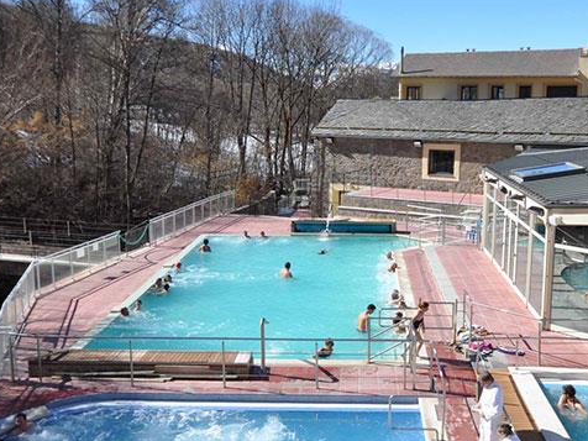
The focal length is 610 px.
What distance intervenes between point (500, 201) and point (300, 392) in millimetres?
10456

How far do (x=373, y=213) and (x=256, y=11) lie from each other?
2113 cm

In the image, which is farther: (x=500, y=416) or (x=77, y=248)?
(x=77, y=248)

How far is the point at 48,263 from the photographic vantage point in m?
16.8

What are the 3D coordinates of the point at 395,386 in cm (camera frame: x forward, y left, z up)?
(1062, -181, -293)

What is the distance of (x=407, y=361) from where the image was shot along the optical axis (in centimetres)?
1134

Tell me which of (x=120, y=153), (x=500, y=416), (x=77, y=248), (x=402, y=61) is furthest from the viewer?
(x=402, y=61)

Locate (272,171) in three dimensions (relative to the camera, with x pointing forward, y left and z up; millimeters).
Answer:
(46395, 1583, 3764)

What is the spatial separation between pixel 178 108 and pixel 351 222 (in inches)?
745

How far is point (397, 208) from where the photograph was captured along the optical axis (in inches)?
1108

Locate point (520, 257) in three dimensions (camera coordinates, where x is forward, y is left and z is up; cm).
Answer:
(1552, -598, -98)

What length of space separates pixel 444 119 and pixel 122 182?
1819cm

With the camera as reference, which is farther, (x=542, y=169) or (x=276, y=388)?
(x=542, y=169)

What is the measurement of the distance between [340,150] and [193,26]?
36.2 feet

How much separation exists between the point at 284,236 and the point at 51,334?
1189cm

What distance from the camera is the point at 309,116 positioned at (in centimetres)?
4688

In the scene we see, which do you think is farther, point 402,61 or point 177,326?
point 402,61

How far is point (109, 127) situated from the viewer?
108ft

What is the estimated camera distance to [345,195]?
29888mm

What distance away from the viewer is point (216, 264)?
2064cm

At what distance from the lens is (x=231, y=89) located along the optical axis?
1720 inches

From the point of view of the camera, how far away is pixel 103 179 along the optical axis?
3363 centimetres

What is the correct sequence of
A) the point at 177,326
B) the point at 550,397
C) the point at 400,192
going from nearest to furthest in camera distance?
the point at 550,397 → the point at 177,326 → the point at 400,192
